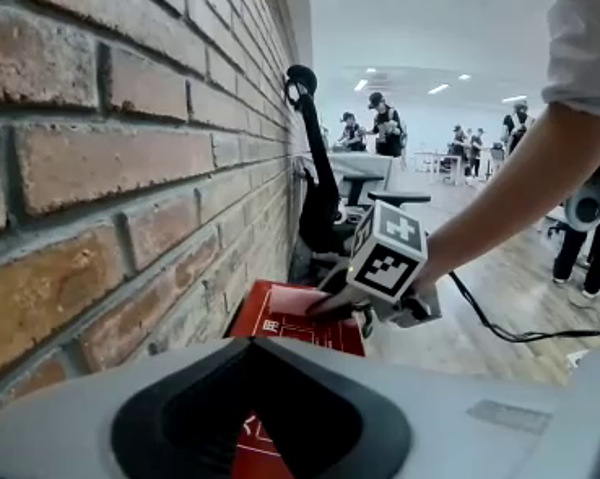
> Has the point at x=156, y=278 got more than 20 inches of space between it and the camera? Write 1 for yes and 0 for no.
0
> what is distance between the point at x=156, y=278 and the point at x=64, y=262
Around 3.8 inches
> what is distance of the point at x=161, y=294 to the camera
Around 7.8 inches
> distance from camera to the point at x=64, y=262?
Around 3.7 inches
> Distance of the point at x=44, y=171 from the lens?
Around 3.1 inches
> I need to know which is nearer the camera, the point at x=300, y=138 or the point at x=86, y=336.
The point at x=86, y=336
